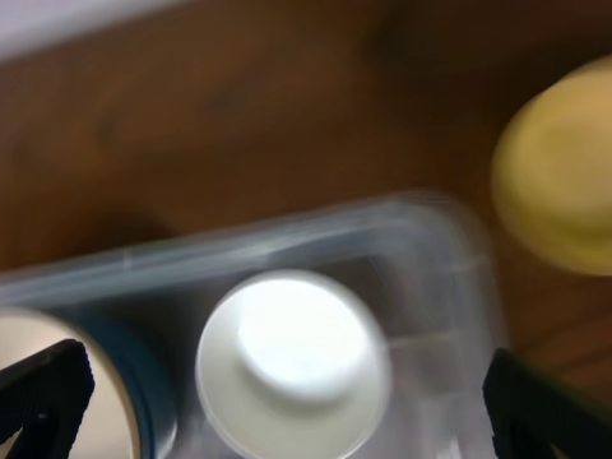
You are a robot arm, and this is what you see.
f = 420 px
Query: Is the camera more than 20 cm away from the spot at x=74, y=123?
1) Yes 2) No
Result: 1
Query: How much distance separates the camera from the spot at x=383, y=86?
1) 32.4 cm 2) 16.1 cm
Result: 1
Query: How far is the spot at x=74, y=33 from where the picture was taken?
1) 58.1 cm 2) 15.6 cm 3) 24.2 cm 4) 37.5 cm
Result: 4
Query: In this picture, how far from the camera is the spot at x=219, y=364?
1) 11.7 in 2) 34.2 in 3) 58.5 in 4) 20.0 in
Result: 1
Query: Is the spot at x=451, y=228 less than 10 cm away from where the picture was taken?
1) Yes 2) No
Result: 2
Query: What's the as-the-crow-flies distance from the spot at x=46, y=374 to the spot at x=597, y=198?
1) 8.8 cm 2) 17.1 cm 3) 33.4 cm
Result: 3
